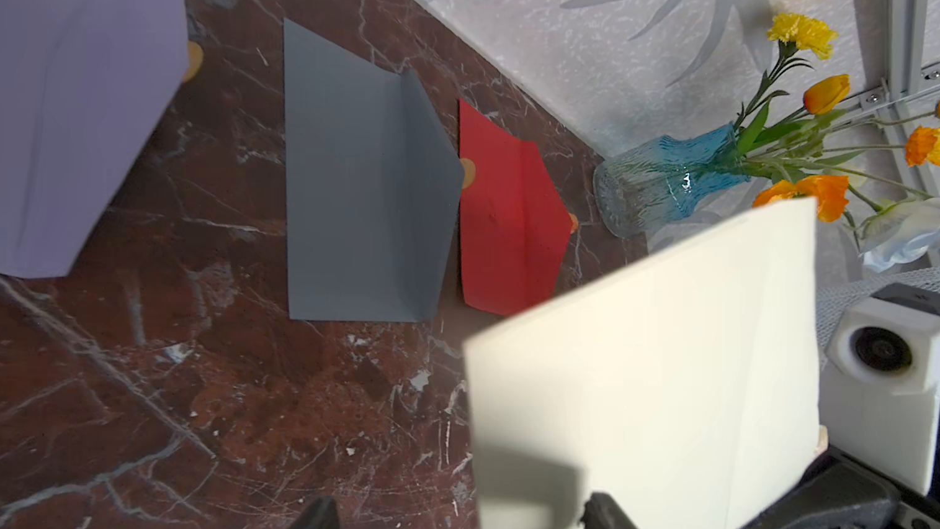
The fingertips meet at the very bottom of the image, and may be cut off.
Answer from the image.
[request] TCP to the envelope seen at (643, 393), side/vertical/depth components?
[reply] right: 0.046 m, then up: 0.016 m, then forward: 0.020 m
